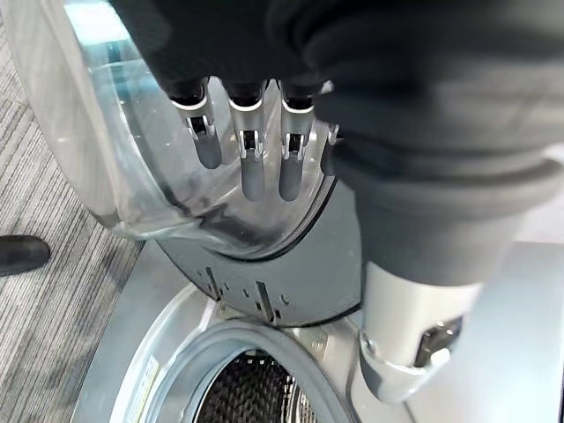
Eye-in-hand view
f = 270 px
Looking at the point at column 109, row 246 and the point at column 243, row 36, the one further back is the point at column 109, row 246.
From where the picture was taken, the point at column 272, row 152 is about 18 cm away.
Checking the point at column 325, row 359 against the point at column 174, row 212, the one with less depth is the point at column 174, row 212.
